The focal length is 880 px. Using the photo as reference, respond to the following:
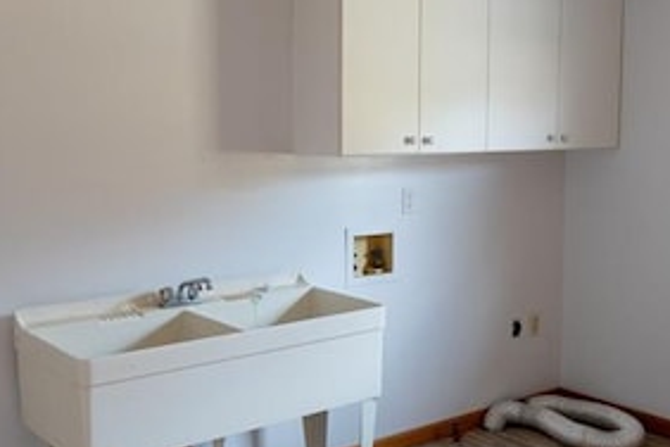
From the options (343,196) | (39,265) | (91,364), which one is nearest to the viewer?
(91,364)

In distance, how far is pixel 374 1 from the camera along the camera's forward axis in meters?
3.32

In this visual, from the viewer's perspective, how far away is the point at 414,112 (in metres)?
3.50

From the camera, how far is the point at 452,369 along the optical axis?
13.8 feet

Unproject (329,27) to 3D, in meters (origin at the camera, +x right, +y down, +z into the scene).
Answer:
(-0.02, -0.74, 3.31)

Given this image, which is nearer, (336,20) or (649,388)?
(336,20)

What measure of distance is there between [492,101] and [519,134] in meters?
0.22

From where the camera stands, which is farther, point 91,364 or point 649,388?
point 649,388

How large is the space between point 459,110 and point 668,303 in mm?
1461

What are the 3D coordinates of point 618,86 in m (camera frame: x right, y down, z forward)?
(1.40, -0.67, 4.27)

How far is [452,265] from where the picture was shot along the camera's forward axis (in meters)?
4.15

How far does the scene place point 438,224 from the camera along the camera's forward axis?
160 inches

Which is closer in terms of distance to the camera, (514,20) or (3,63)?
(3,63)

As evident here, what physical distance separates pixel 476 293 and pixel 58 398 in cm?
219

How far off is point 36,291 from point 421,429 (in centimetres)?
193

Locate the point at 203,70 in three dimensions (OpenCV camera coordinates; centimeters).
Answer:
(-49, -58, 332)

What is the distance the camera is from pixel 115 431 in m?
2.62

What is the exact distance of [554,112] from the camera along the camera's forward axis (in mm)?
4007

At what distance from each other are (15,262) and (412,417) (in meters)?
1.96

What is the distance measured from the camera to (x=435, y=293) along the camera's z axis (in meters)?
4.11

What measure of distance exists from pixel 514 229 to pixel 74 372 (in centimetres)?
248

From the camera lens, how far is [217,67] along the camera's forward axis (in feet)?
11.0

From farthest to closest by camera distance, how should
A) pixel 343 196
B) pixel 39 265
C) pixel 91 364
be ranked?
pixel 343 196
pixel 39 265
pixel 91 364
